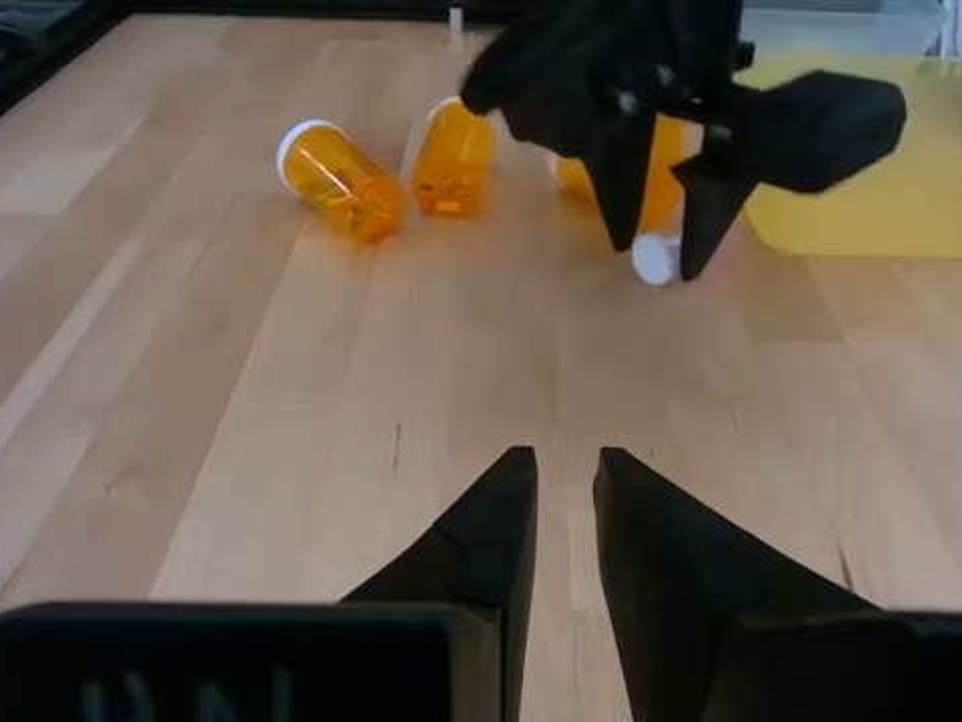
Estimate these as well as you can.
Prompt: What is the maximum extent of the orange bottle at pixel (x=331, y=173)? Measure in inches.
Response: 3.1

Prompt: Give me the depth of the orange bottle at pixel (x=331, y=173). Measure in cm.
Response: 35.0

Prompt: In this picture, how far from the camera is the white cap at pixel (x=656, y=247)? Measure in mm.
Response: 335

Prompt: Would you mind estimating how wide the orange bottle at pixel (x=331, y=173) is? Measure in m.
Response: 0.039

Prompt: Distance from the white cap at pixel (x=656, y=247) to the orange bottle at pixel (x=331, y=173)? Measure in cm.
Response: 17.8

